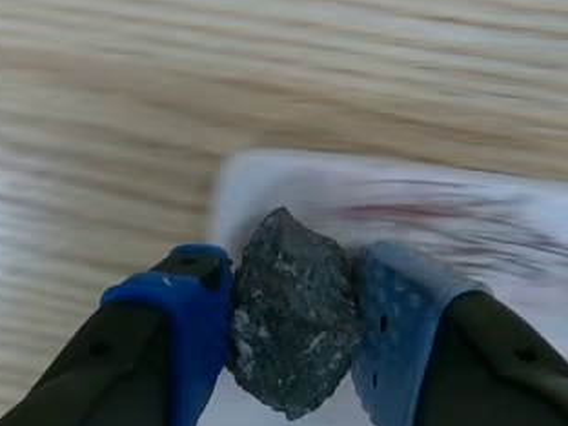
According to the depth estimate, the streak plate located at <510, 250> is 4.7 in from the camera.
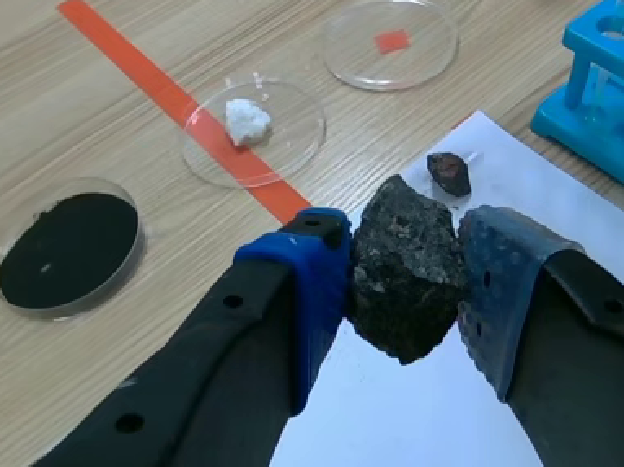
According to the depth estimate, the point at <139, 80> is 17.8 in from the camera.
